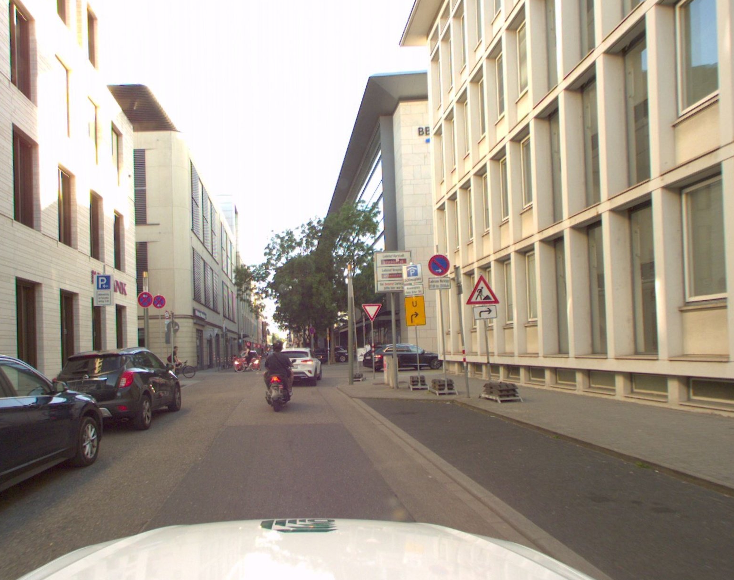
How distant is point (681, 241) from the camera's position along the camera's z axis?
922 cm

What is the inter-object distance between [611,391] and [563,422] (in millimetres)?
3144

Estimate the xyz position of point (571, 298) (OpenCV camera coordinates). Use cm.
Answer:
(462, 28, 1171)

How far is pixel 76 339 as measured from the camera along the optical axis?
14313mm

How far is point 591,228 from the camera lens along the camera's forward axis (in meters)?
11.8

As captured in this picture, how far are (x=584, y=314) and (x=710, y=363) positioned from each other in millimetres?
3534

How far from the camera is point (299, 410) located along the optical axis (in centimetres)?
1059

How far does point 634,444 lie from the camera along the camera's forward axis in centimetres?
634

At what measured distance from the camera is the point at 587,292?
11.8 m

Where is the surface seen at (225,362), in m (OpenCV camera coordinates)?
(-12.61, 6.27, 38.72)

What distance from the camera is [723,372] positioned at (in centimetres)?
798

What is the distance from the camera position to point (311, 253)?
33295 millimetres

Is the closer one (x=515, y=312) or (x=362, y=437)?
(x=362, y=437)

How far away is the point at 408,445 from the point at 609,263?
241 inches

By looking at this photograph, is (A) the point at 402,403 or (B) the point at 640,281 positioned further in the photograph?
(A) the point at 402,403

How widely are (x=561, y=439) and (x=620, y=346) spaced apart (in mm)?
3979

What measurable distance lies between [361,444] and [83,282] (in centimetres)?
1303

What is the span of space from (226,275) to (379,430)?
5034 cm

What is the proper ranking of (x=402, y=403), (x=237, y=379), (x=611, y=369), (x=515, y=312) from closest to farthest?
(x=611, y=369) → (x=402, y=403) → (x=515, y=312) → (x=237, y=379)

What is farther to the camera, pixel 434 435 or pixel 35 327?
pixel 35 327

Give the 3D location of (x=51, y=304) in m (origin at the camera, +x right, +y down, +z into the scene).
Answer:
(-9.61, 0.38, 12.65)

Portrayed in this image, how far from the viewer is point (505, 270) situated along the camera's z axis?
15544mm

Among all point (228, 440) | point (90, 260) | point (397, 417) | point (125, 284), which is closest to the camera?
point (228, 440)
